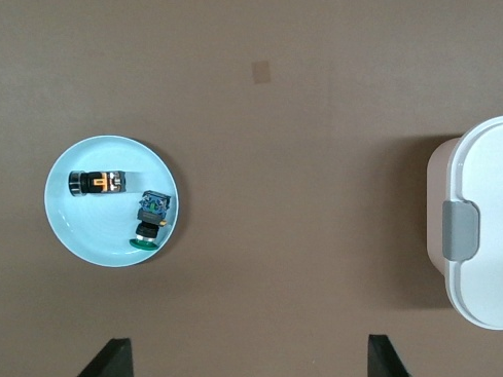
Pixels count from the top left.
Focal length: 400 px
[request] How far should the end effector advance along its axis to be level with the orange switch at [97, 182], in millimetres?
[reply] 369 millimetres
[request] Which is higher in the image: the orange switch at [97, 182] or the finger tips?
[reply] The orange switch at [97, 182]
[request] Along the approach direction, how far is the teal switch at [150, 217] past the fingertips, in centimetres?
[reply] 37.8 centimetres
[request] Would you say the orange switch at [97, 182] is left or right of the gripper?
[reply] Left
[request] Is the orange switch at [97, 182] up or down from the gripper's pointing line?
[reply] Up
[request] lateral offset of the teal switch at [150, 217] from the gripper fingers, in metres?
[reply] Left 0.163 metres
